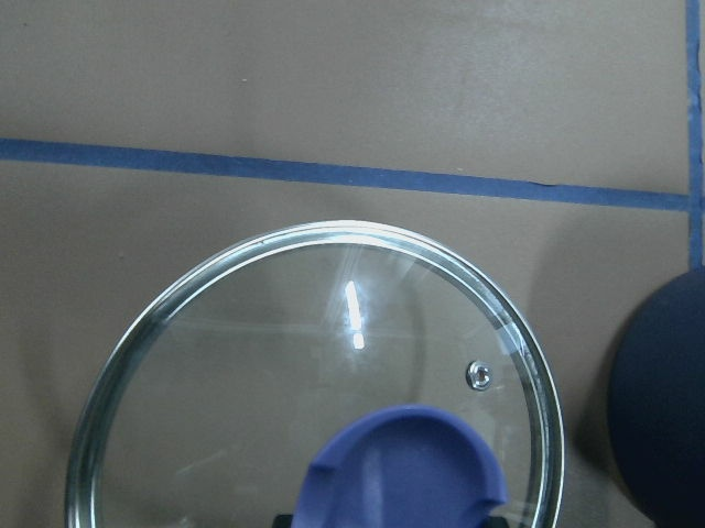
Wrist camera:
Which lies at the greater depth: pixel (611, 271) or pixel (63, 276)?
Pixel (611, 271).

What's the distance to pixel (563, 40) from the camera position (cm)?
28.6 cm.

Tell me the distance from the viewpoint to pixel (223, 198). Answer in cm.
24.9 cm.

